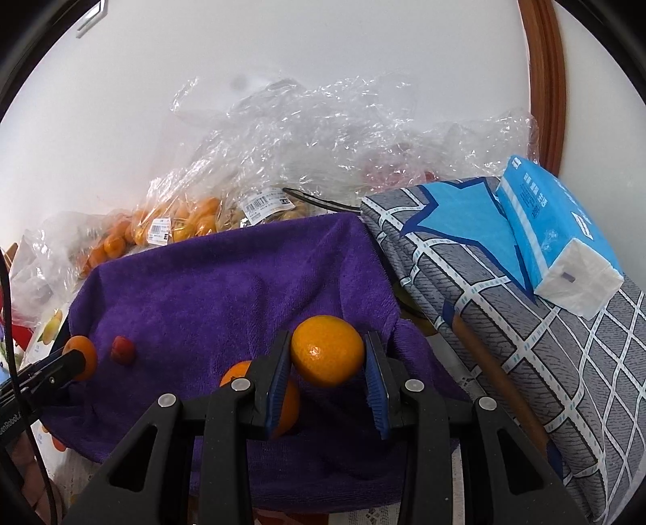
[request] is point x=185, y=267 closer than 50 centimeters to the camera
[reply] yes
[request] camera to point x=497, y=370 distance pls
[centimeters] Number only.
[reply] 10.1
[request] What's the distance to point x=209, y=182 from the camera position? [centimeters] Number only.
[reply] 29.8
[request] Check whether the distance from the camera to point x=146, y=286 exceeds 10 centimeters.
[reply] yes
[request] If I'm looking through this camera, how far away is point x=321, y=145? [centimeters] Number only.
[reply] 28.9
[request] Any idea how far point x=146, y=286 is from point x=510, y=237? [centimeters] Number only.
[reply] 36.8
